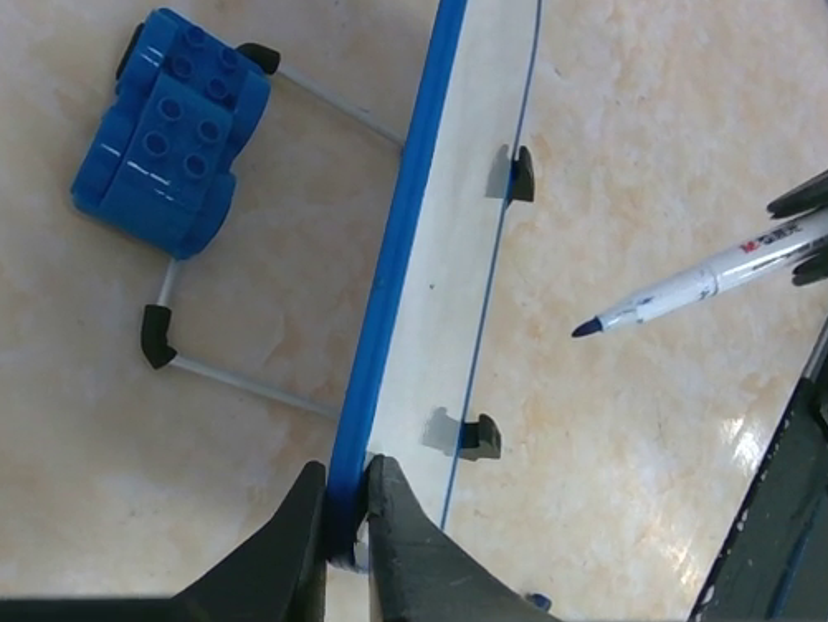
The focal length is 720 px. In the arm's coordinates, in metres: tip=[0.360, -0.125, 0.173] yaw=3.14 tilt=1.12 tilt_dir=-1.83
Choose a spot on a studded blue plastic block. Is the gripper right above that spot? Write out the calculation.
Studded blue plastic block: pixel (154, 181)
Spot straight below the gripper: (163, 497)
Gap right in the picture ≈ -0.020 m
Gap up in the picture ≈ 0.112 m
Picture right, in the arm's axes = (cos(yaw), sin(yaw)) = (cos(3.14), sin(3.14)) = (-1.000, 0.002)
Picture up, in the arm's axes = (-sin(yaw), cos(yaw)) = (-0.002, -1.000)
Move = gap right · picture right + gap up · picture up = -0.020 · (-1.000, 0.002) + 0.112 · (-0.002, -1.000) = (0.020, -0.112) m
Target = tip + move = (0.360, -0.125) + (0.020, -0.112) = (0.380, -0.237) m
Length of the move = √(0.020² + (-0.112)²) = 0.114 m
Lined up (within 0.02 m)? 0.114 ≥ 0.02, so no
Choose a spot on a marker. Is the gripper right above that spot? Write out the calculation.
Marker: pixel (807, 234)
Spot straight below the gripper: (163, 497)
Gap right in the picture ≈ 0.101 m
Gap up in the picture ≈ 0.058 m
Picture right, in the arm's axes = (cos(yaw), sin(yaw)) = (cos(3.14), sin(3.14)) = (-1.000, 0.002)
Picture up, in the arm's axes = (-sin(yaw), cos(yaw)) = (-0.002, -1.000)
Move = gap right · picture right + gap up · picture up = 0.101 · (-1.000, 0.002) + 0.058 · (-0.002, -1.000) = (-0.101, -0.058) m
Target = tip + move = (0.360, -0.125) + (-0.101, -0.058) = (0.259, -0.183) m
Length of the move = √((-0.101)² + (-0.058)²) = 0.116 m
Lined up (within 0.02 m)? 0.116 ≥ 0.02, so no
